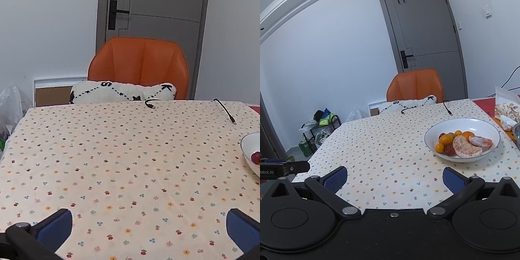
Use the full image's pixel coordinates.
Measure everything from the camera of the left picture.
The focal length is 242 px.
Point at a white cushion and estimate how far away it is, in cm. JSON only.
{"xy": [122, 92], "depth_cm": 103.6}
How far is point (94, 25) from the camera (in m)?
1.57
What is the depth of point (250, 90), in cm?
140.5
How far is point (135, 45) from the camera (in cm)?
109.7
